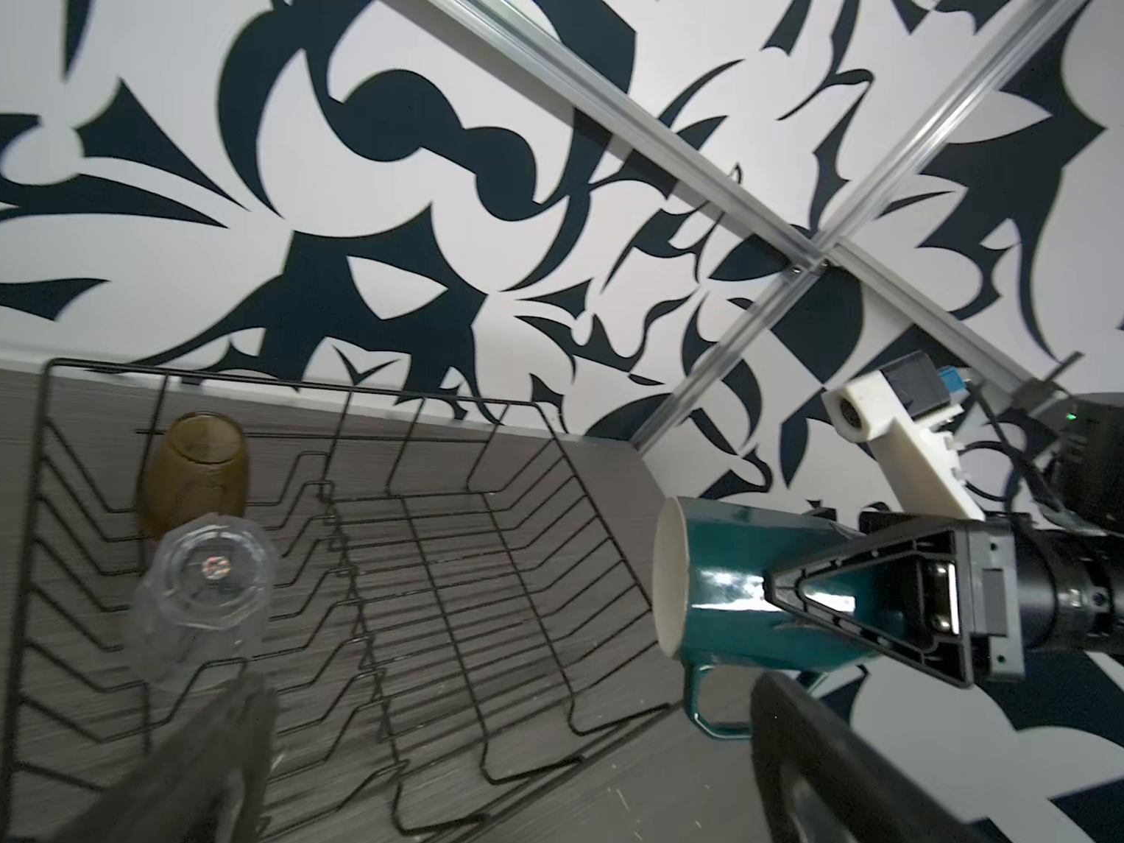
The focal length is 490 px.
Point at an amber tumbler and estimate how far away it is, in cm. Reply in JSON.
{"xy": [197, 467], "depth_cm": 34.2}
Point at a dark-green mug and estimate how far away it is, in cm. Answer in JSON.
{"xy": [718, 541], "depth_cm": 25.2}
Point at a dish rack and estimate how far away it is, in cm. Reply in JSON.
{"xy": [457, 654], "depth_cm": 45.6}
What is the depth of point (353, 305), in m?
0.554
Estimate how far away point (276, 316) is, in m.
0.527
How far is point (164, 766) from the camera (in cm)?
7.0
